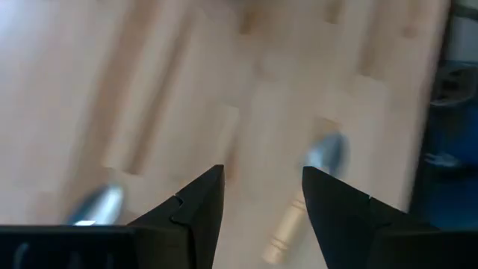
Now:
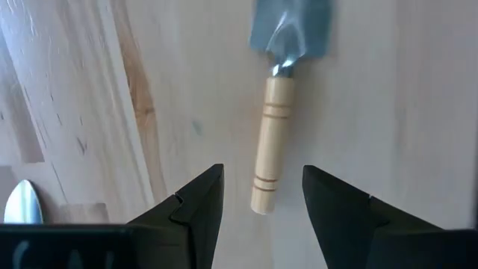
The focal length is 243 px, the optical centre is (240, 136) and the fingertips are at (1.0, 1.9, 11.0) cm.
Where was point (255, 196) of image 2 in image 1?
[272, 251]
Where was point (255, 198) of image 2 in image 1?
[272, 252]
